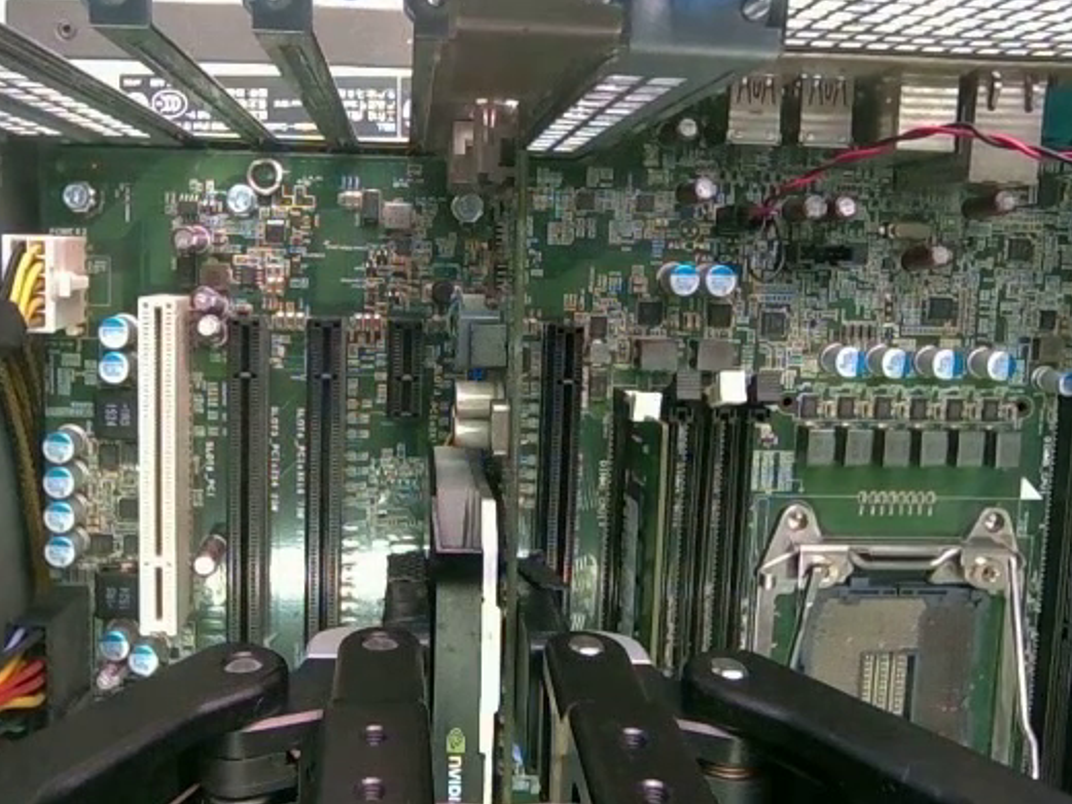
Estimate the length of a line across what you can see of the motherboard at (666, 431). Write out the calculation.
True size ≈ 27.3 cm
Edge pixels: (48, 381), (1053, 463)
Size in the image = √((1053 − 48)² + (463 − 381)²) = 1008 px
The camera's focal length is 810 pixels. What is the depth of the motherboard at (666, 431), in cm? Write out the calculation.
Depth = focal length × true size / size in the image = 810 × 27.3 / 1008 = 21.9 cm
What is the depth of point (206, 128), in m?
0.188
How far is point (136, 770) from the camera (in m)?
0.080
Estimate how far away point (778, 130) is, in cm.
19.8
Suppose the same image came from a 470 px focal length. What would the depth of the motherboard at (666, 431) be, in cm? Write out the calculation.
Depth = focal length × true size / size in the image = 470 × 27.3 / 1008 = 12.7 cm
